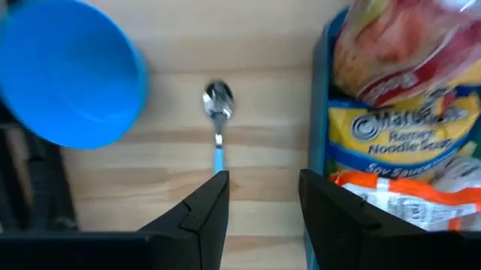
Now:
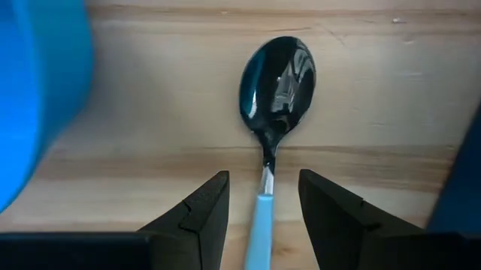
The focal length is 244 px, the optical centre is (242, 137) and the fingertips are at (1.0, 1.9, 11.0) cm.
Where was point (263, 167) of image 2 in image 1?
[216, 135]
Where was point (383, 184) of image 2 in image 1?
[277, 146]
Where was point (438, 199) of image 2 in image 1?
[308, 154]
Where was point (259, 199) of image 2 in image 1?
[215, 151]
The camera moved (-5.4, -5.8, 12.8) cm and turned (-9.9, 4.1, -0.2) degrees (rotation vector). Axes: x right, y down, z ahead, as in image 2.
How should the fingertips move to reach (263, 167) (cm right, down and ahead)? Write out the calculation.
Match in image 1: (216, 135)
Lens distortion: small
Without the rotation = (216, 135) rotated by (9.9, -4.1, 0.2) degrees = (198, 92)
Parallax in y = 92 - 167 = -75 px
Pixels from centre = 92 - 137 = -45 px
Depth = (focal length * move down - pixels from centre * move ahead) / parallax = (244 * (-5.8) - (-45) * 12.8) / (-75) = (-1415.2 - (-576)) / (-75) = -839.2 / (-75) = 11.2 cm
Right of the camera = (x - centre x) * depth / focal length = (263 - 242) * 11.2 / 244 = 1.0 cm
Down from the camera = (y - centre y) * depth / focal length = (167 - 137) * 11.2 / 244 = 1.4 cm
Offset = (right, down, depth) - fingertips = (1.0, 1.4, 11.2) - (1.0, 1.9, 11.0) = (0.0, -0.5, 0.2) cm
Between the fingers? maybe
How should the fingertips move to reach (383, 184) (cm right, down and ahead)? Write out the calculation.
Match in image 1: (277, 146)
Lens distortion: small
Without the rotation = (277, 146) rotated by (9.9, -4.1, 0.2) degrees = (260, 104)
Parallax in x = 260 - 383 = -123 px
Pixels from centre = 260 - 242 = 18 px
Depth = (focal length * move right - pixels from centre * move ahead) / parallax = (244 * (-5.4) - 18 * 12.8) / (-123) = (-1317.6 - 230.4) / (-123) = -1548 / (-123) = 12.6 cm
Right of the camera = (x - centre x) * depth / focal length = (383 - 242) * 12.6 / 244 = 7.3 cm
Down from the camera = (y - centre y) * depth / focal length = (184 - 137) * 12.6 / 244 = 2.4 cm
Offset = (right, down, depth) - fingertips = (7.3, 2.4, 12.6) - (1.0, 1.9, 11.0) = (6.3, 0.5, 1.6) cm
Between the fingers? no
